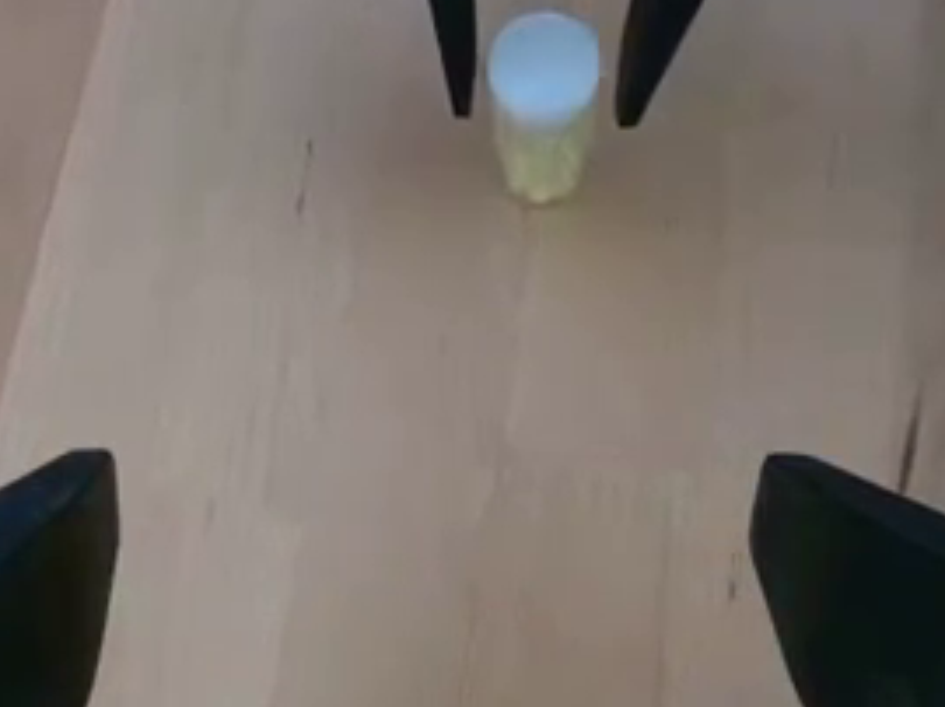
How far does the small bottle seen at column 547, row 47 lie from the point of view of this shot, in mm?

about 255 millimetres

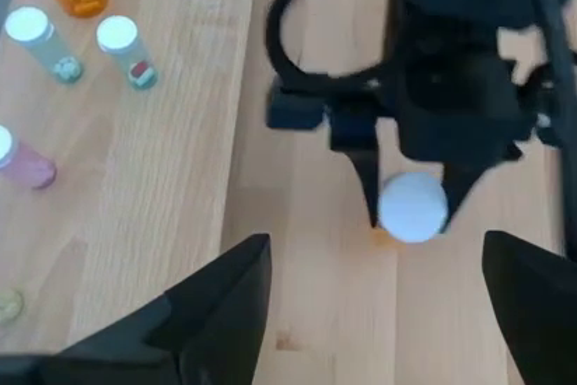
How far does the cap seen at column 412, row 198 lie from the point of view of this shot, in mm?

about 287 millimetres

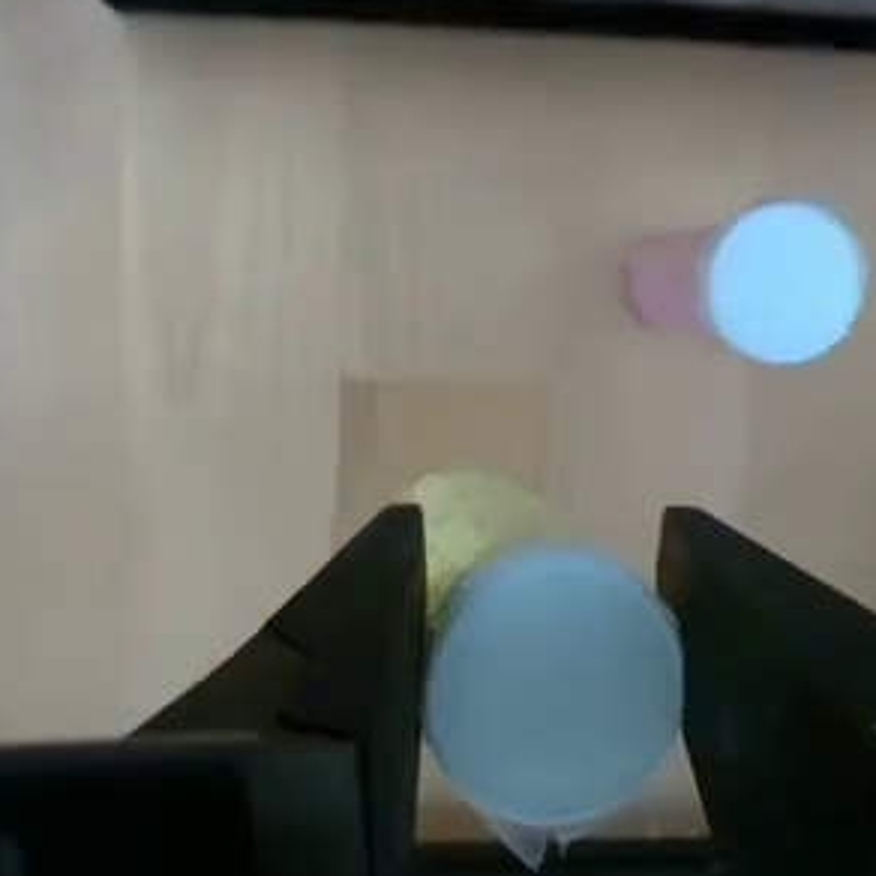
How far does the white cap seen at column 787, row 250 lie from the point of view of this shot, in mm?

about 157 millimetres

